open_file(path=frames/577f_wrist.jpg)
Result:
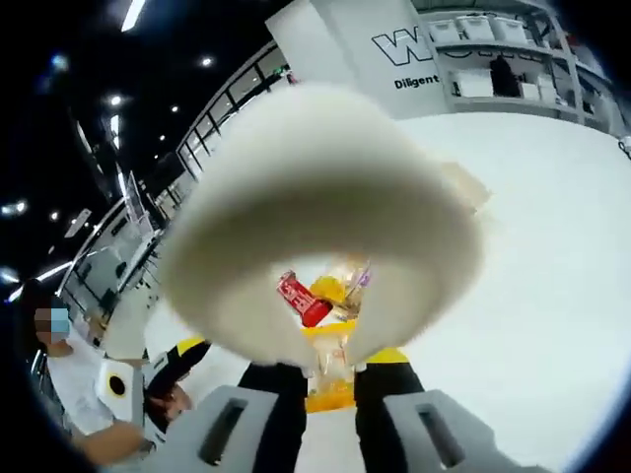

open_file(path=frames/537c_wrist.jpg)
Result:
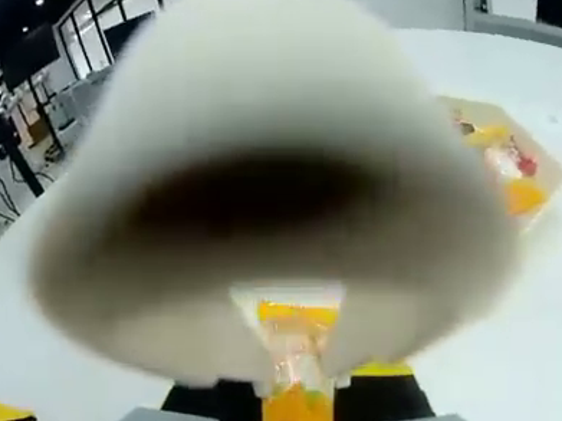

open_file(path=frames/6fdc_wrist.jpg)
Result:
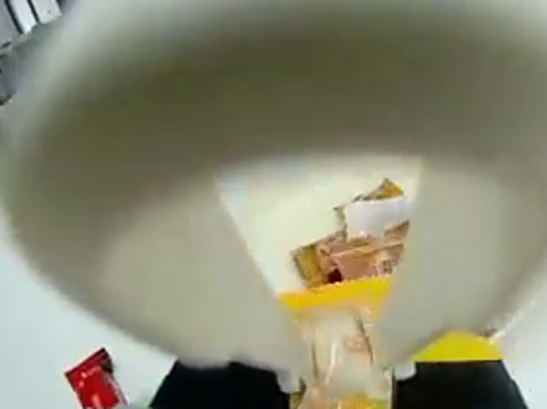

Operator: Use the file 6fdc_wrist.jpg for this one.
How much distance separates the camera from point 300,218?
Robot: roughly 0.9 ft
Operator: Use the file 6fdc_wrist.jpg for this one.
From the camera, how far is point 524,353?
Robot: roughly 0.6 ft
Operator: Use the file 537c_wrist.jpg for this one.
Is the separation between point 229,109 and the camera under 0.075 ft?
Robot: no
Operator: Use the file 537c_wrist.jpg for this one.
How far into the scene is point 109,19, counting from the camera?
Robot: roughly 11.8 ft
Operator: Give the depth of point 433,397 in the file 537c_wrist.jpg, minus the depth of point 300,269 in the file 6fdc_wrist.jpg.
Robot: -0.5 ft
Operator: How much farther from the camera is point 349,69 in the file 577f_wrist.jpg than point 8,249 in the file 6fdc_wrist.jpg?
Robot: 4.1 ft
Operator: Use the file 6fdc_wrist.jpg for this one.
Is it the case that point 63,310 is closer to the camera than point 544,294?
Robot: no
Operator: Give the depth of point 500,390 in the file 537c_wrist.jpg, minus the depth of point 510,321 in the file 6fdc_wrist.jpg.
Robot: -0.3 ft
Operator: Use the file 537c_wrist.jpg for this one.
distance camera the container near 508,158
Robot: roughly 0.6 ft
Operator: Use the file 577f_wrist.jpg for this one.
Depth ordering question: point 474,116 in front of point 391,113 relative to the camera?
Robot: yes
